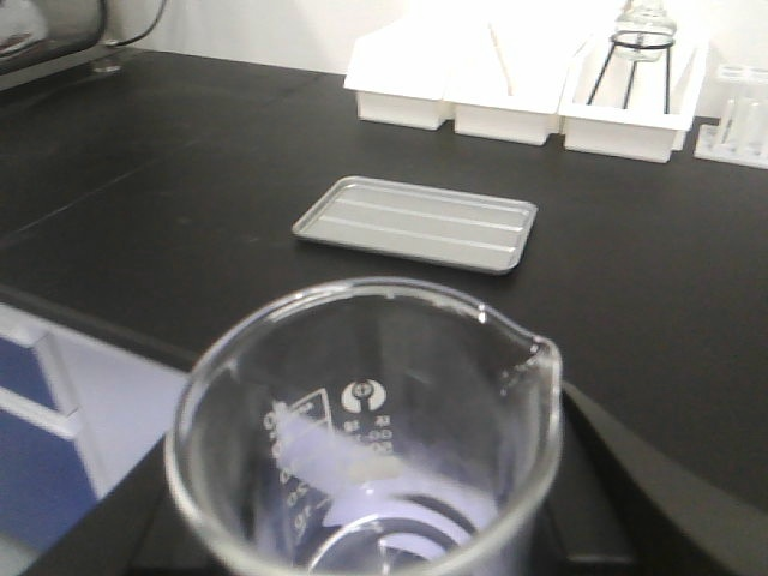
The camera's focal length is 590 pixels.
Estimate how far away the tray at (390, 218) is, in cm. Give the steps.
Real span ~ 23.3 cm
Opposite edges: (313, 206), (525, 240)
Apparent span = sqrt((525 - 313)**2 + (240 - 206)**2) = 215 px
Depth = focal length * real span / apparent span = 590 * 23.3 / 215 = 63.9 cm
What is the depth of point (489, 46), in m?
0.89
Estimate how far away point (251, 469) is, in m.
0.10
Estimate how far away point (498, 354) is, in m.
0.11
